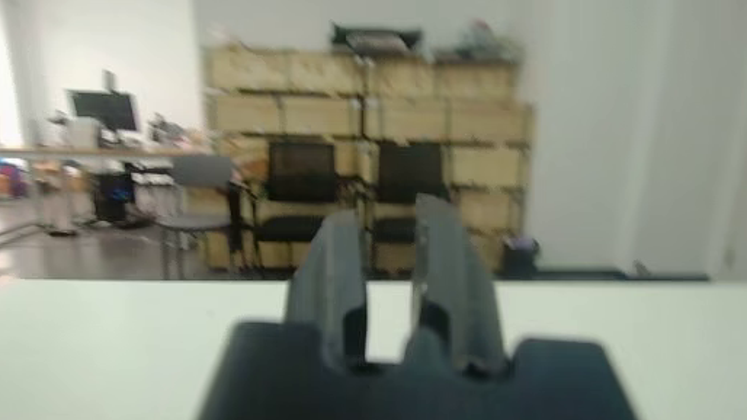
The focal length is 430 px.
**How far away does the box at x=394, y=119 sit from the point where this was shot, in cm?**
271.7 centimeters

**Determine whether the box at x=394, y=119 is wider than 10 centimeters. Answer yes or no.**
Yes

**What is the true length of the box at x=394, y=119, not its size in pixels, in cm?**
50.7 centimeters

